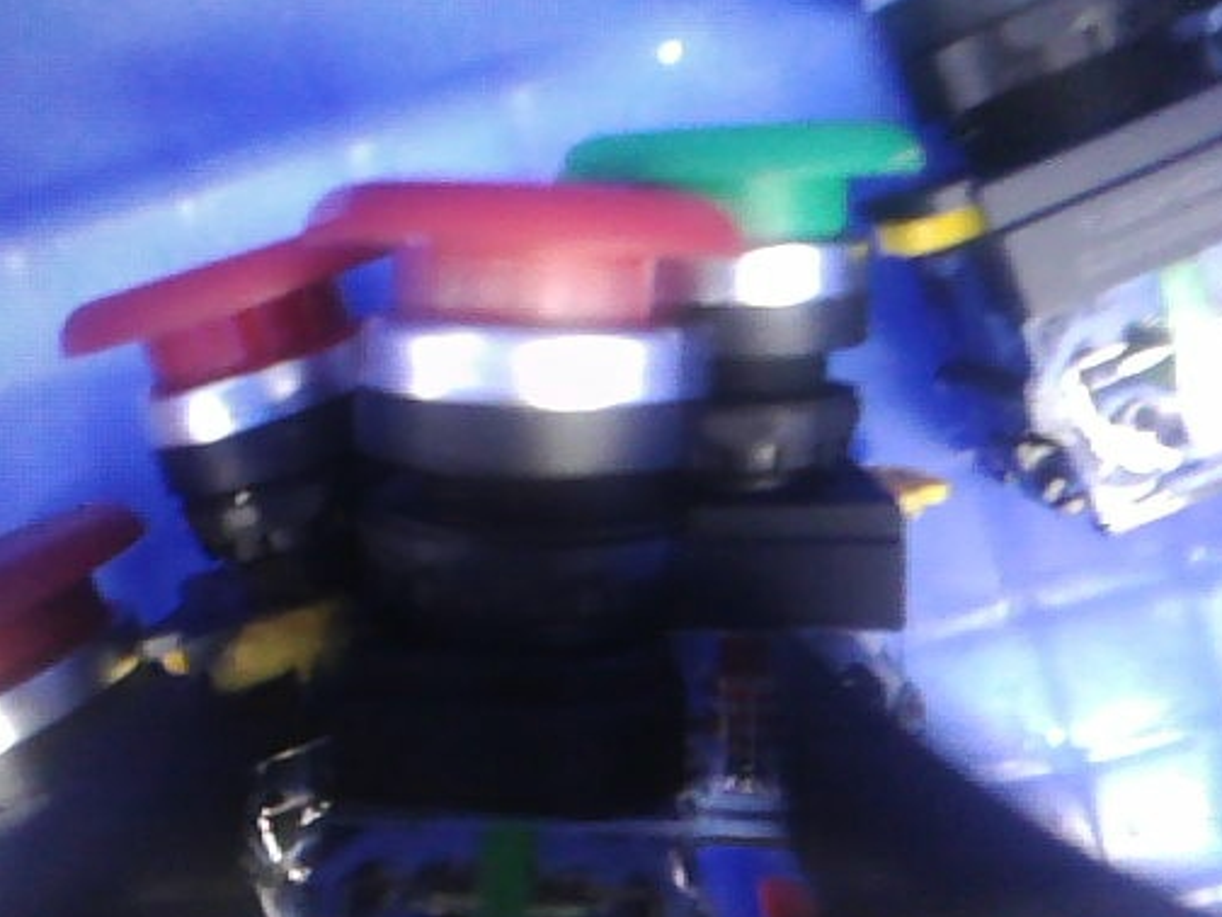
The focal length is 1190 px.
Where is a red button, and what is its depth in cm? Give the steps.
Position in the image: (512, 253)
Edge pixels: (521, 324), (525, 186)
Apparent size = sqrt((525 - 521)^2 + (324 - 186)^2) = 138 px
Actual size: about 1.0 cm
Depth = focal length * actual size / apparent size = 1190 * 1.0 / 138 = 8.6 cm
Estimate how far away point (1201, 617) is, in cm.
15.8
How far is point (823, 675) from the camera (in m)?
0.11
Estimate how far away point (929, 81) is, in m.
0.13
